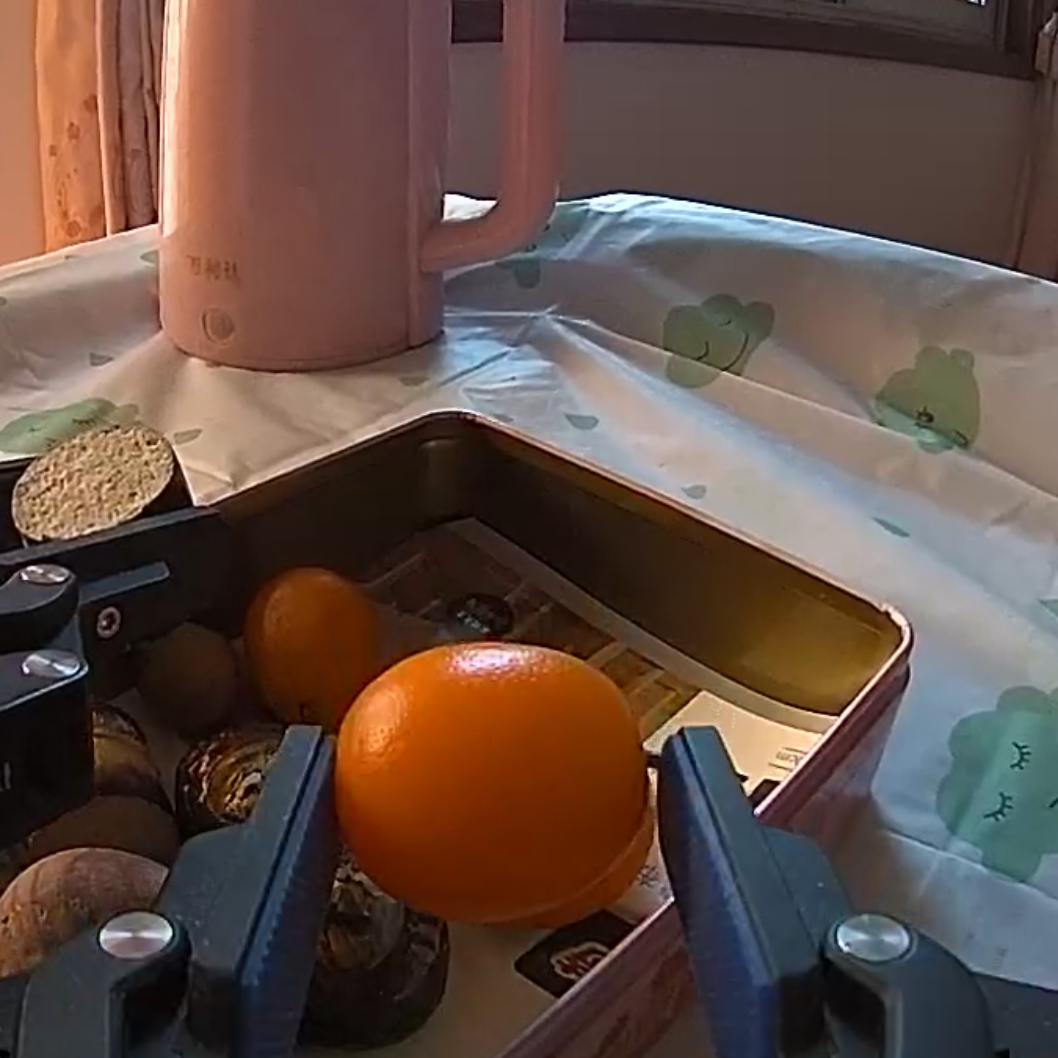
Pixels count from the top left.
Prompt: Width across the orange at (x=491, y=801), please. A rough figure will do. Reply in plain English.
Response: I'd estimate 4 cm.

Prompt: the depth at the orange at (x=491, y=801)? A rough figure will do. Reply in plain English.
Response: 10 cm, roughly.

